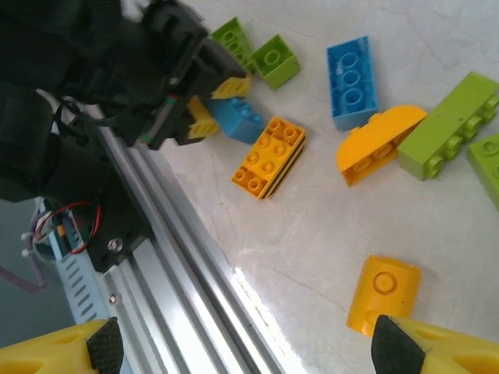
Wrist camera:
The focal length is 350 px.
Q1. Moving the green lego at (451, 126) horizontally to reach the green brick at (275, 63): right or left?
A1. left

Q2. Is the green brick at (275, 63) too wide to grasp if the fingers open to 2 centimeters? Reply YES or NO.
A2. YES

Q3. The green brick at (275, 63) remains still. In the picture, must the green lego at (451, 126) travel down or up to get to it?
A3. up

